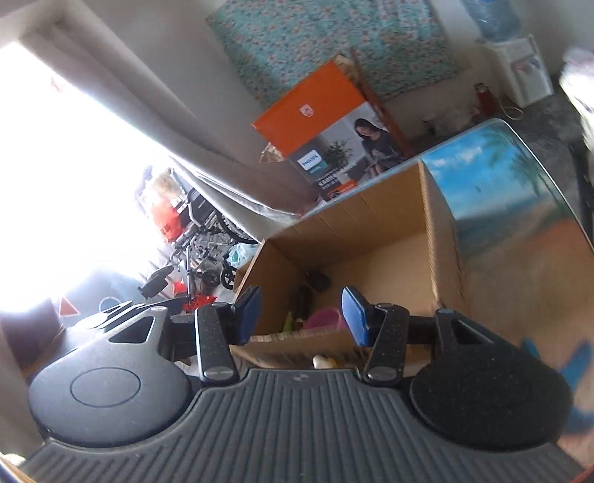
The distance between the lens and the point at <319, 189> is 1313 mm.
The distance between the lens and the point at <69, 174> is 1760 mm.
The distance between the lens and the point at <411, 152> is 1550 mm.
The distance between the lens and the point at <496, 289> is 265 mm.
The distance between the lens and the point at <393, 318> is 82 mm.
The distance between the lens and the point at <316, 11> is 1290 mm.
